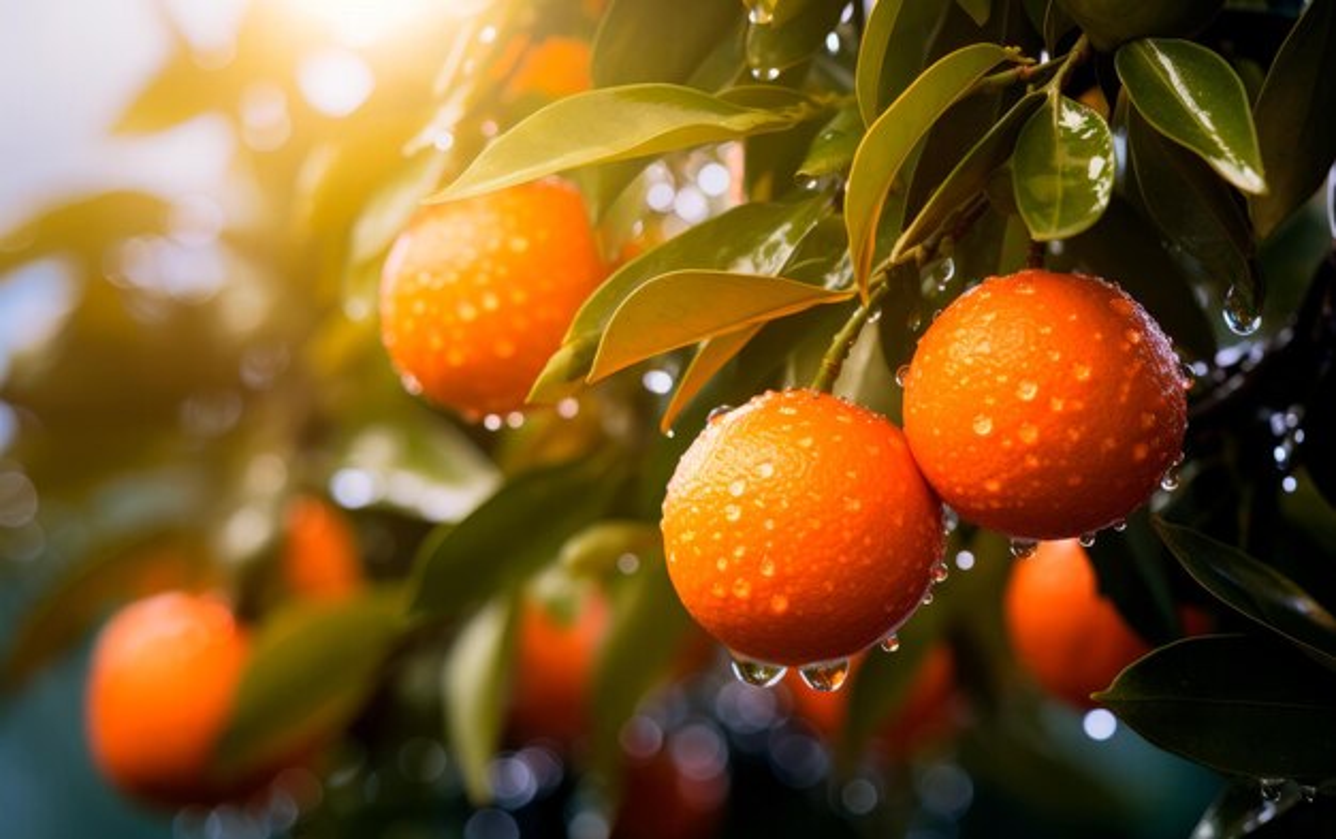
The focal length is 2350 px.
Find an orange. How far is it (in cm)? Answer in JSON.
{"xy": [801, 528], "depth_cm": 57.2}
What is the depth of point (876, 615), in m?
0.582
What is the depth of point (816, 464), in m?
0.573
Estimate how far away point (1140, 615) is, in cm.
72.1
